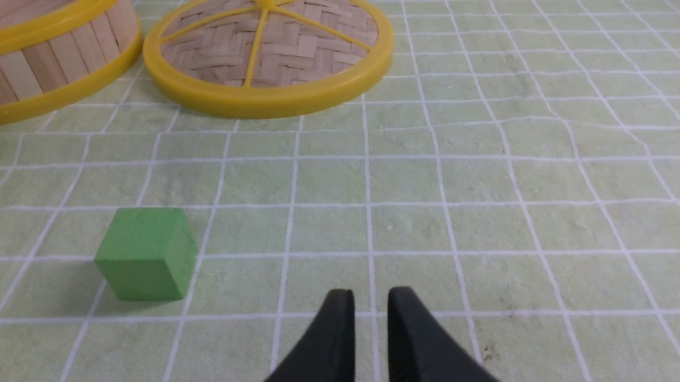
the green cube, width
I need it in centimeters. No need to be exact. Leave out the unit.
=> 5
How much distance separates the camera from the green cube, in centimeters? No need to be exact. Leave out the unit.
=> 23
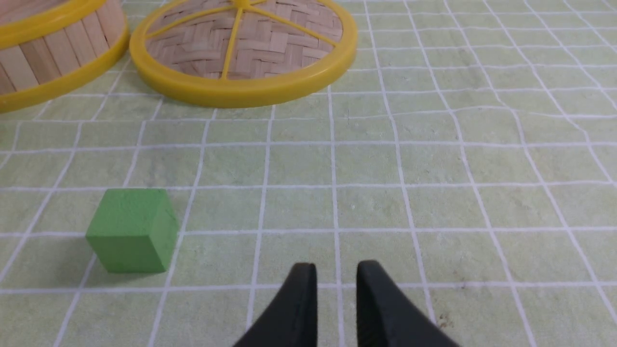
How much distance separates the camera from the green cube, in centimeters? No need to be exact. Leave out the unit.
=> 23
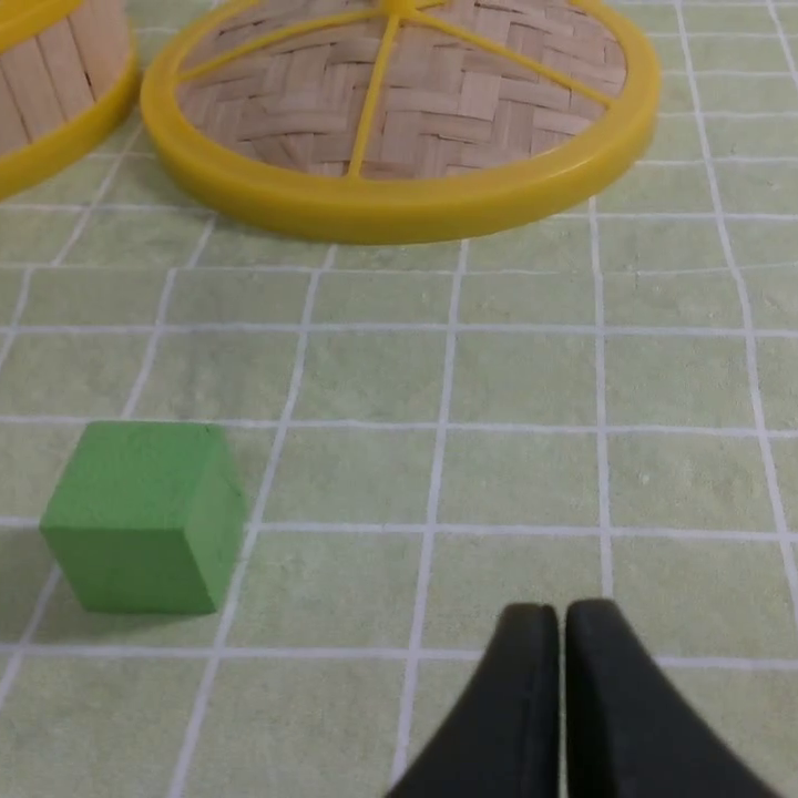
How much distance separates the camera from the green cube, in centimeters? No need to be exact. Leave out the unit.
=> 23
